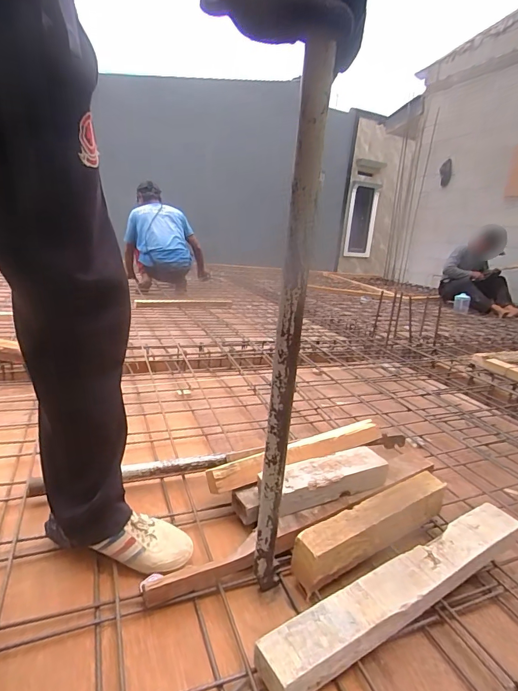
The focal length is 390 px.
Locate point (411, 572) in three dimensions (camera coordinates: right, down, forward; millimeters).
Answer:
(235, 350, 607)

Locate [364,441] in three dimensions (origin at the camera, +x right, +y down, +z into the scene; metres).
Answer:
(0.236, 0.214, 0.878)

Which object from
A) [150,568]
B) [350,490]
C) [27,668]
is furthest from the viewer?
[350,490]

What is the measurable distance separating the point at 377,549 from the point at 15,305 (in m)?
0.70

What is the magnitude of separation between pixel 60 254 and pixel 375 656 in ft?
2.25

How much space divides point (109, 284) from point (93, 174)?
14.8cm

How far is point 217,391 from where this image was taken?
1.45m

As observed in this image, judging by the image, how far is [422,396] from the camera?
1547 millimetres

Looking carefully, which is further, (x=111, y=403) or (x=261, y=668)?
(x=111, y=403)

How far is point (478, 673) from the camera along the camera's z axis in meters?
0.55

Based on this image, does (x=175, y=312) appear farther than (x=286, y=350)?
Yes

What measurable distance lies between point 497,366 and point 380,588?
5.225 ft

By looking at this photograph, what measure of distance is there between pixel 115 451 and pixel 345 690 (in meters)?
0.45

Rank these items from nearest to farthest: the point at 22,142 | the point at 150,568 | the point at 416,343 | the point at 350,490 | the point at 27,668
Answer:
the point at 22,142
the point at 27,668
the point at 150,568
the point at 350,490
the point at 416,343

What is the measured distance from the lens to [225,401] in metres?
1.36

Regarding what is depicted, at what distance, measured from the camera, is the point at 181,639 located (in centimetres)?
53.8

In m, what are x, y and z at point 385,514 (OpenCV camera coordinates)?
(0.222, 0.297, 0.693)

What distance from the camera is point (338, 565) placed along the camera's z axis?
24.83 inches

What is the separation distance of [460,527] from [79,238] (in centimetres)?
78.4

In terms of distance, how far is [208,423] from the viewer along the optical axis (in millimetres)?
1127

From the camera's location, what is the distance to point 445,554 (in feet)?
2.13

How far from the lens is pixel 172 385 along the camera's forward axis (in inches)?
55.11

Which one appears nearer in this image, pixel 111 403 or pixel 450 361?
pixel 111 403
